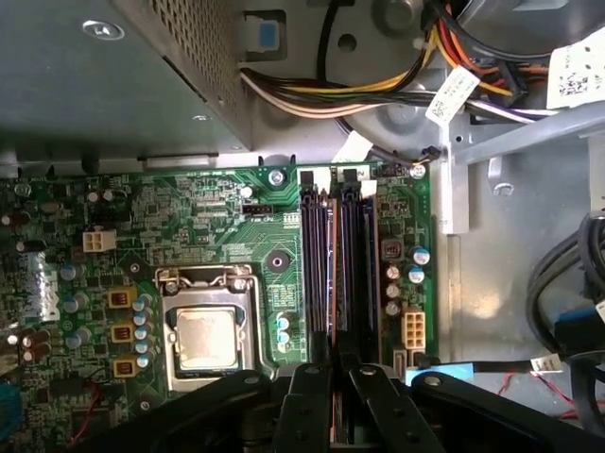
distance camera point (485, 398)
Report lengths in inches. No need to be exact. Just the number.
4
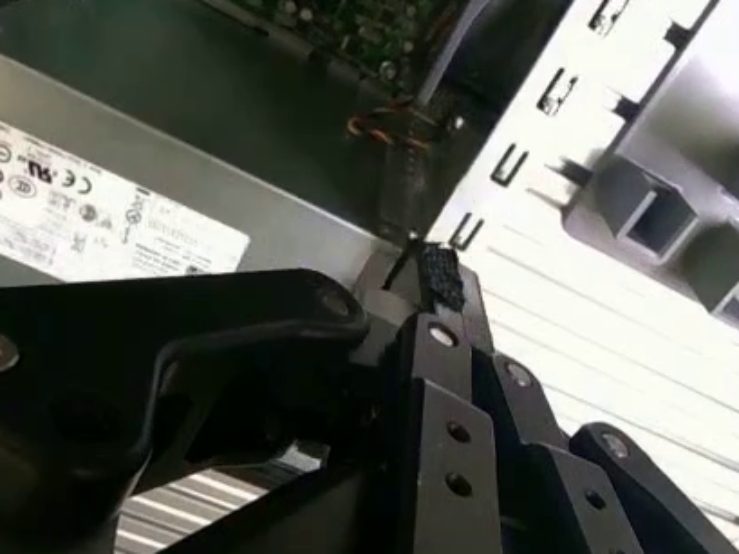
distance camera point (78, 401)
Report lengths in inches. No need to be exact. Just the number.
3
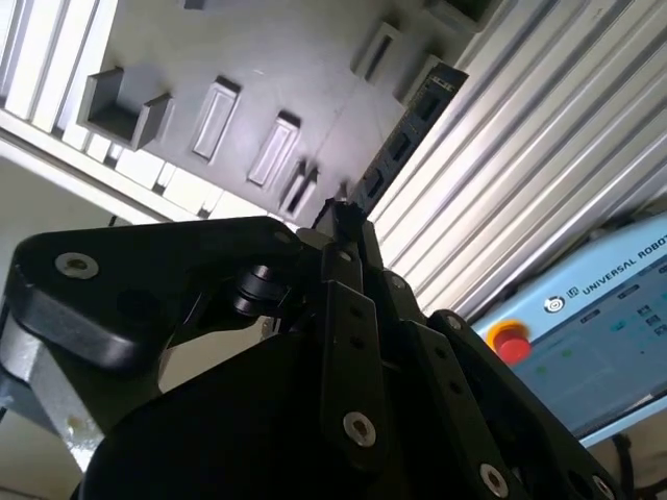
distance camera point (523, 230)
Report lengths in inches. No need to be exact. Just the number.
14
